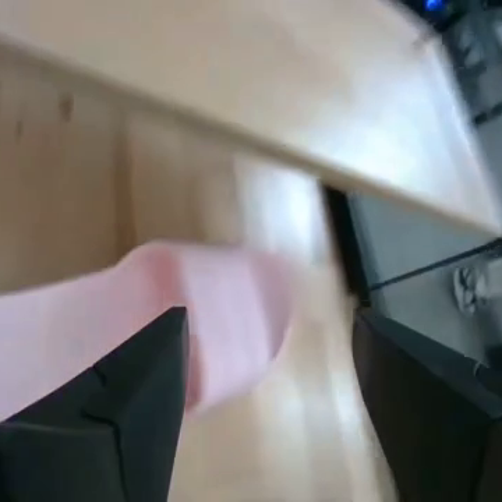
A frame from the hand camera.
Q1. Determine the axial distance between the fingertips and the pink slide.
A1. around 11.7 cm

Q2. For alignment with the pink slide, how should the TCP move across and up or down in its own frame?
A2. left 10.6 cm; down 8.1 cm

